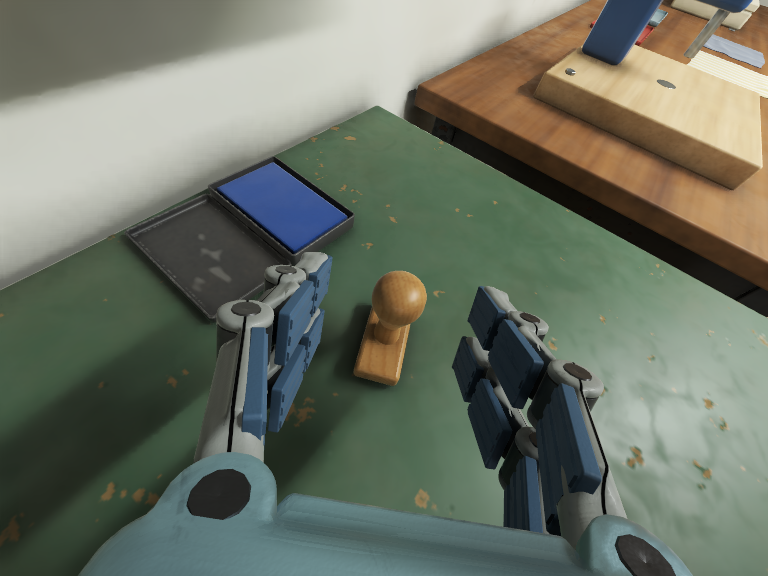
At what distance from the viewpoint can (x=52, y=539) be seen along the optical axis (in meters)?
0.156

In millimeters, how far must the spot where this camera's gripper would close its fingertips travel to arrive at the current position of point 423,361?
99

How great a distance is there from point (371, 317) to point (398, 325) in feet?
0.161

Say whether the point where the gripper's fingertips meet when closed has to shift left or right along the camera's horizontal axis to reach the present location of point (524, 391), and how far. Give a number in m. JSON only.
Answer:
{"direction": "right", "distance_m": 0.039}

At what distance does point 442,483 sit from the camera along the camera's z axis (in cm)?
19.5

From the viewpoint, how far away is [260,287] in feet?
0.800

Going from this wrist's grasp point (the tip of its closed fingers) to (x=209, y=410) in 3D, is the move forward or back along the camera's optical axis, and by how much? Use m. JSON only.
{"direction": "back", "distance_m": 0.082}

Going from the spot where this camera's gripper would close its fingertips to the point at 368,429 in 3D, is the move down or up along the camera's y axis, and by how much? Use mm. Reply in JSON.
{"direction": "down", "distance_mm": 69}

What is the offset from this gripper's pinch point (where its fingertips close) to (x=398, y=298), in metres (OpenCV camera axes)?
(0.002, -0.014, 0.029)

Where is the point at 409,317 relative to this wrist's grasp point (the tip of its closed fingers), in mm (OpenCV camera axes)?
(9, -4, 33)

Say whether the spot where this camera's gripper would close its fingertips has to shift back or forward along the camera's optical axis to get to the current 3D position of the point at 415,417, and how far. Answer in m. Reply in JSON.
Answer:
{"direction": "forward", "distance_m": 0.066}

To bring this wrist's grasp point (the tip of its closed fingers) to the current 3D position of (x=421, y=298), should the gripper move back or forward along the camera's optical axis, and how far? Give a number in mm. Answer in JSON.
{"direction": "forward", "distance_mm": 33}

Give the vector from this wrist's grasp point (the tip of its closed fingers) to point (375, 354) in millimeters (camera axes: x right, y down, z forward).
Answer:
(-11, 24, 69)

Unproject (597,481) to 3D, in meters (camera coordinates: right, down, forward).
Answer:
(0.041, 0.037, 0.063)

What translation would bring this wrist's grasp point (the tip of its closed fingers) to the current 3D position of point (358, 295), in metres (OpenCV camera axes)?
(-0.026, -0.014, 0.114)

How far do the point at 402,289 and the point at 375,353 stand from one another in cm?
6.0

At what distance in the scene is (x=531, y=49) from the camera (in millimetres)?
669

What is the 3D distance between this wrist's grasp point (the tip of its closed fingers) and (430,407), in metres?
0.097

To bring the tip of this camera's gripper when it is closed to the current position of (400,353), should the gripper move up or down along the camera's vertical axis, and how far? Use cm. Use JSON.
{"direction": "down", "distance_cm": 2.4}
